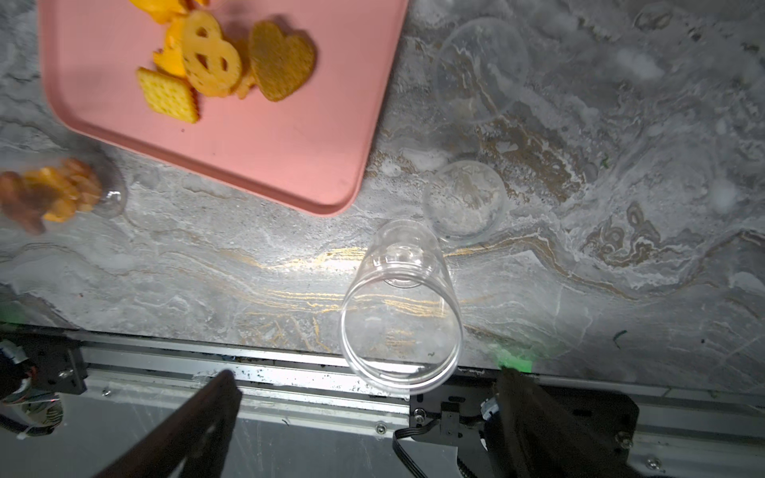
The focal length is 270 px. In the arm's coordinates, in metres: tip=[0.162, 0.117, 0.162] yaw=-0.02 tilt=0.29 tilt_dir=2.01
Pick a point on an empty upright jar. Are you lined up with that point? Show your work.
Empty upright jar: at (400, 306)
Where the gripper would land: (394, 256)
Gap right in the image: about 0.006 m
Gap up in the image: about -0.047 m
Image right, in the arm's axes = (cos(yaw), sin(yaw)) = (cos(-0.02), sin(-0.02)) = (1.000, -0.020)
Image up, in the arm's axes = (-sin(yaw), cos(yaw)) = (0.020, 1.000)
Move = gap right * image right + gap up * image up = 0.006 * (1.000, -0.020) + (-0.047) * (0.020, 1.000) = (0.005, -0.047) m
Goal = tip + move = (0.162, 0.117) + (0.005, -0.047) = (0.167, 0.070) m
Distance to move = sqrt(0.005^2 + (-0.047)^2) = 0.047 m
Lined up (within 0.02 m)? 0.047 >= 0.02, so no
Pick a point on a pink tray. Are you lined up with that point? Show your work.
Pink tray: at (269, 153)
Where the gripper would land: (394, 256)
Gap right in the image: about -0.114 m
Gap up in the image: about 0.086 m
Image right, in the arm's axes = (cos(yaw), sin(yaw)) = (cos(-0.02), sin(-0.02)) = (1.000, -0.020)
Image up, in the arm's axes = (-sin(yaw), cos(yaw)) = (0.020, 1.000)
Move = gap right * image right + gap up * image up = -0.114 * (1.000, -0.020) + 0.086 * (0.020, 1.000) = (-0.112, 0.088) m
Goal = tip + move = (0.162, 0.117) + (-0.112, 0.088) = (0.050, 0.205) m
Distance to move = sqrt((-0.112)^2 + 0.088^2) = 0.142 m
Lined up (within 0.02 m)? 0.142 >= 0.02, so no
